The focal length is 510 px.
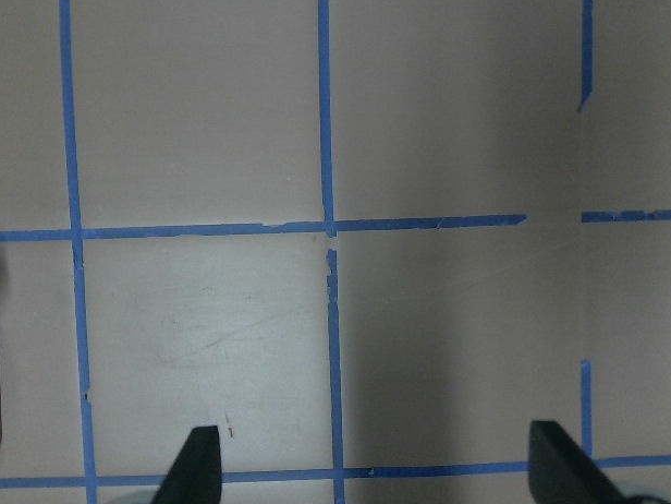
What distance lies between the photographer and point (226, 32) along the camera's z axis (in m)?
0.47

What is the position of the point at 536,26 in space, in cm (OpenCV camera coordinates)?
(18.6, -20.9, 46.9)

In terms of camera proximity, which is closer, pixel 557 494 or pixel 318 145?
pixel 557 494

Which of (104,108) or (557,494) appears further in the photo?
(104,108)

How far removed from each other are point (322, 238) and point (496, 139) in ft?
0.61

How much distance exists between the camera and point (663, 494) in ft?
1.61

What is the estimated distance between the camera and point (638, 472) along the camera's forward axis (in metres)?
0.49

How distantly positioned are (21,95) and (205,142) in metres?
0.18

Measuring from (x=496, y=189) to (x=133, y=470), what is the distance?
0.44 m

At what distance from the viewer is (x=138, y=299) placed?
0.48 metres

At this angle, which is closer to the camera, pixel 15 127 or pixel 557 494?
pixel 557 494

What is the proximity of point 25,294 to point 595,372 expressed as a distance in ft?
1.81

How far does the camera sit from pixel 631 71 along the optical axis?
47.1 centimetres

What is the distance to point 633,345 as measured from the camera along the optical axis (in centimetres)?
48.5

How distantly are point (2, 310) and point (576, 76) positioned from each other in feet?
1.92

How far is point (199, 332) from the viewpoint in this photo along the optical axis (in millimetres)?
483

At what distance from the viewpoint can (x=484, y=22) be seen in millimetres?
469

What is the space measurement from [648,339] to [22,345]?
0.60 metres

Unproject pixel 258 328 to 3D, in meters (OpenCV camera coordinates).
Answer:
(-0.074, 0.074, 0.483)

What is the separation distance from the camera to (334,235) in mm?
479

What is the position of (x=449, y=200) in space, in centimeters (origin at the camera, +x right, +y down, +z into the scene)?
(10.7, -4.9, 47.7)
